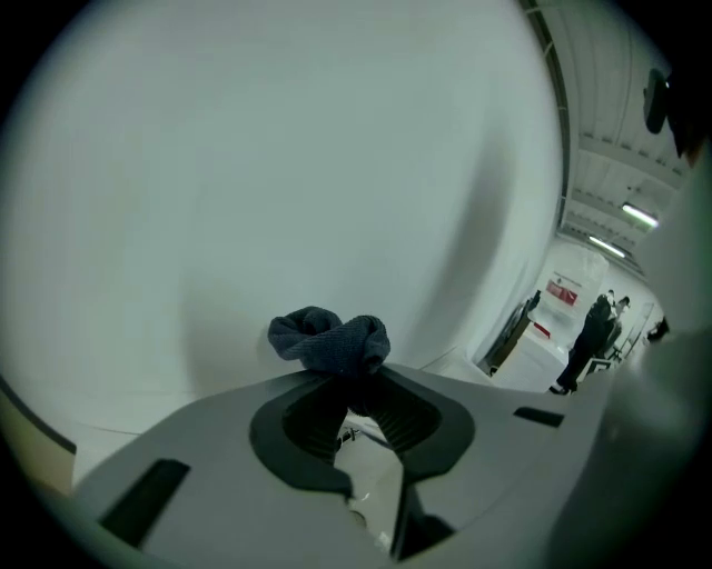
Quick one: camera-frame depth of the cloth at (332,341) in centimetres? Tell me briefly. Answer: 8.9 cm, roughly.
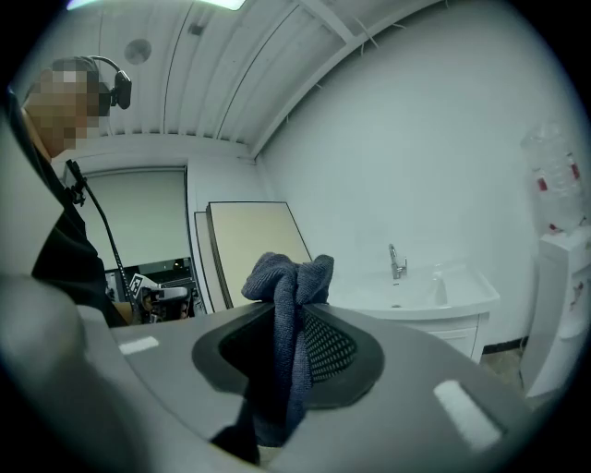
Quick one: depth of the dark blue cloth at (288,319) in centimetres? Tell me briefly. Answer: 8.9 cm, roughly.
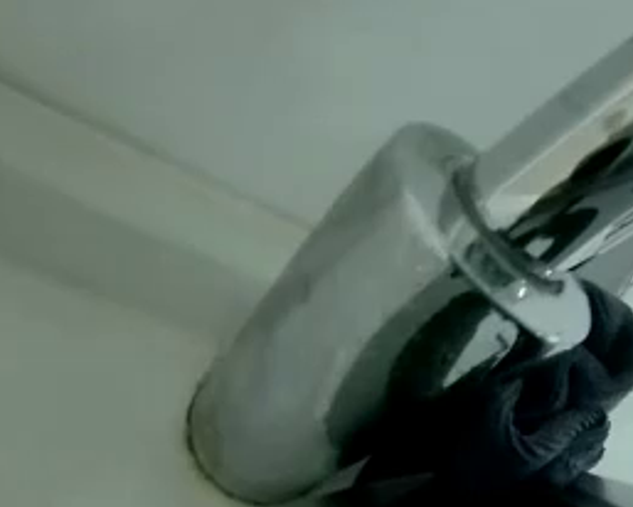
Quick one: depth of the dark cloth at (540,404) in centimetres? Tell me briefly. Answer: 7.2 cm, roughly.
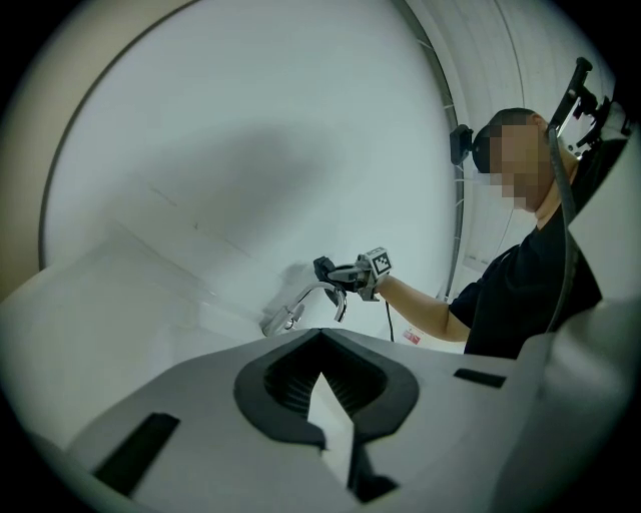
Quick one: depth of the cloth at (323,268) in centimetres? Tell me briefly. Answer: 44.8 cm, roughly.
